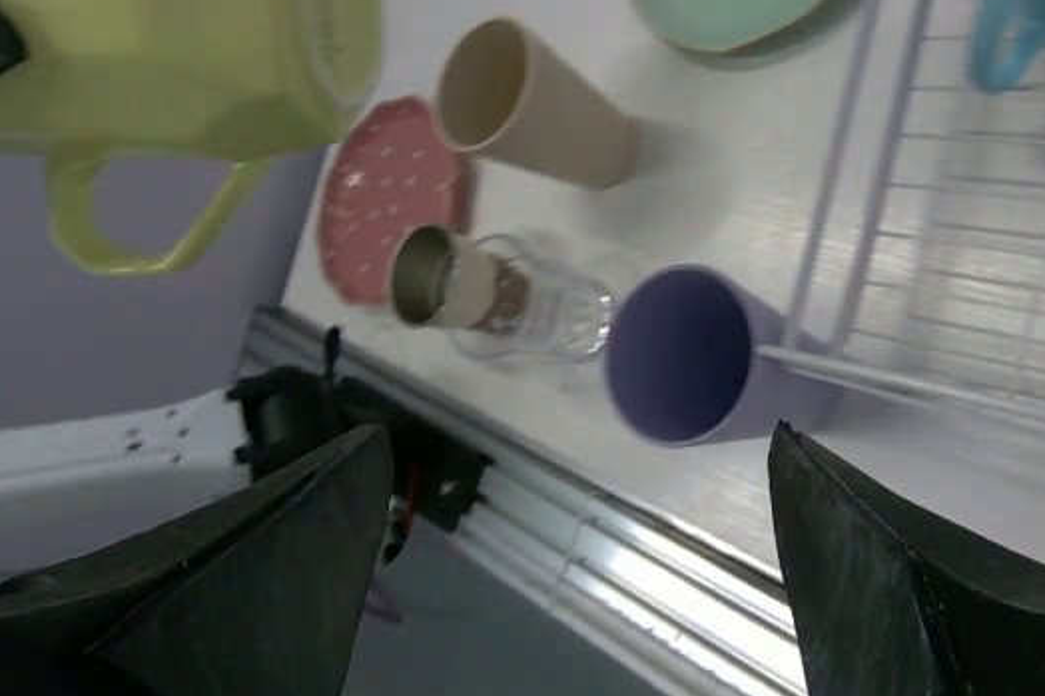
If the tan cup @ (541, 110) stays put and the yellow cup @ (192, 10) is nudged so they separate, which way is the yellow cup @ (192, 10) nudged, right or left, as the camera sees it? Left
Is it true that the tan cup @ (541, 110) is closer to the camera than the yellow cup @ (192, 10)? No
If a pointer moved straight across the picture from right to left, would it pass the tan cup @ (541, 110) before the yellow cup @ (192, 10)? Yes
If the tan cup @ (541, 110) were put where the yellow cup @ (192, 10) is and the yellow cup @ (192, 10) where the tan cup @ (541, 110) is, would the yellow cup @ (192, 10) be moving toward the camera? No
